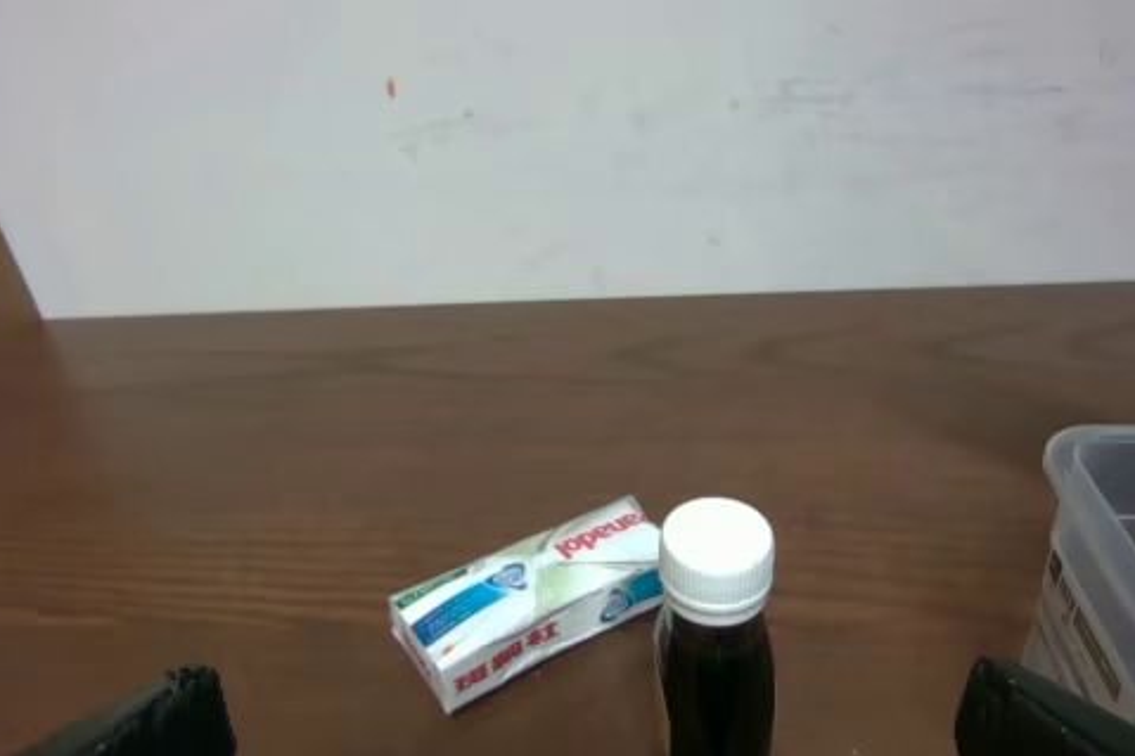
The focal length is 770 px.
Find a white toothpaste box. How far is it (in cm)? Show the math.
Pixel: (498, 614)
Edge pixels: (509, 549), (560, 651)
Apparent span = √((560 - 509)² + (651 - 549)²) = 114 px
Physical span ≈ 4.5 cm
Depth = focal length × physical span / apparent span = 770 × 4.5 / 114 = 30.4 cm
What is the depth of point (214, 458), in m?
0.463
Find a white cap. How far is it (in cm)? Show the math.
Pixel: (719, 536)
Edge pixels: (716, 498), (716, 624)
Apparent span = 624 - 498 = 126 px
Physical span ≈ 3.3 cm
Depth = focal length × physical span / apparent span = 770 × 3.3 / 126 = 20.2 cm
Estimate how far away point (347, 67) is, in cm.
55.0
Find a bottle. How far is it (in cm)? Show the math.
Pixel: (714, 660)
Edge pixels: (657, 671), (773, 671)
Apparent span = 773 - 657 = 116 px
Physical span ≈ 3.1 cm
Depth = focal length × physical span / apparent span = 770 × 3.1 / 116 = 20.6 cm
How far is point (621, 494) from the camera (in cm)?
40.2
